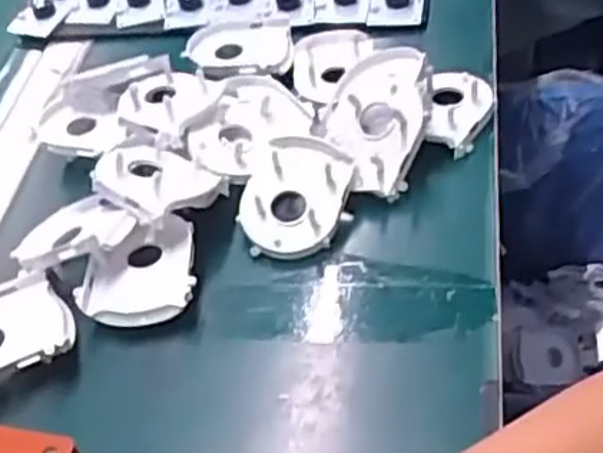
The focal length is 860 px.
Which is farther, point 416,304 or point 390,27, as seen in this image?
point 390,27

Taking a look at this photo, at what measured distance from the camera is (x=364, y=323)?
0.510m

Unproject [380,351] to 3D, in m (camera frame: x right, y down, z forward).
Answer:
(0.045, 0.073, 0.491)

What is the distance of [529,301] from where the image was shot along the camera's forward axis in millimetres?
945

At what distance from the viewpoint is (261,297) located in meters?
0.531

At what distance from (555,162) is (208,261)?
1.507 ft

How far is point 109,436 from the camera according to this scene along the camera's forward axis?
474 mm

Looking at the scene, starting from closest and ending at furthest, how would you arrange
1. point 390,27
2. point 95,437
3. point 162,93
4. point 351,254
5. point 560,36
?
point 95,437 < point 351,254 < point 162,93 < point 390,27 < point 560,36

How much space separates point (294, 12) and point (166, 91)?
0.508 feet

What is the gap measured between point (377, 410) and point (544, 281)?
0.548 m

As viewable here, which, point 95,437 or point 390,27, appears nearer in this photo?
point 95,437

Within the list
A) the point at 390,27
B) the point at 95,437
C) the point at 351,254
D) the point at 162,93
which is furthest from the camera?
the point at 390,27

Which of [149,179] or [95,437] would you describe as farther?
[149,179]

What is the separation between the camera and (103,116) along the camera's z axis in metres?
0.636

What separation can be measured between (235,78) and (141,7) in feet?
0.567

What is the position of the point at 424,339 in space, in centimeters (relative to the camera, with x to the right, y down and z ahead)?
(7.1, 6.6, 49.6)

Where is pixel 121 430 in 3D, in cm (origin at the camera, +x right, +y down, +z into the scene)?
(-10.2, 11.5, 47.5)

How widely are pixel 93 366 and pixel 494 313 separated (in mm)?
240

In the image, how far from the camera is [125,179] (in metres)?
0.560

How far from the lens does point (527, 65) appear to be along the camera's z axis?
44.46 inches

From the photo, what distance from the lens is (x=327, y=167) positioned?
55.5 cm

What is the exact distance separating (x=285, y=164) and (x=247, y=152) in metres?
0.035

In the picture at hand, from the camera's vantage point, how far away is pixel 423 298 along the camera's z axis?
1.682 feet
